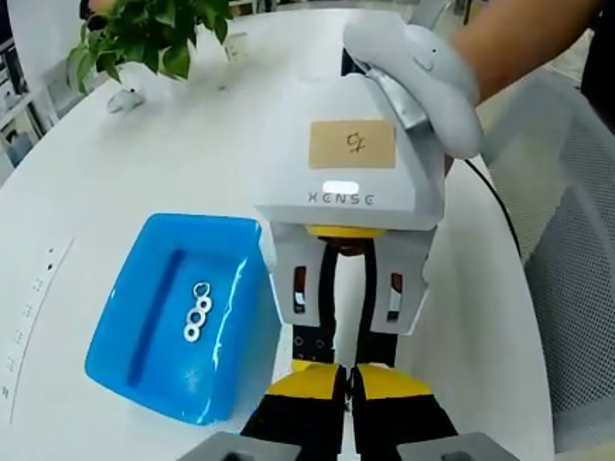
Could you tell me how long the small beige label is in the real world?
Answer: 2.6 centimetres
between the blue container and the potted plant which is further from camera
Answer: the potted plant
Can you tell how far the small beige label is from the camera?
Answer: 8.7 centimetres
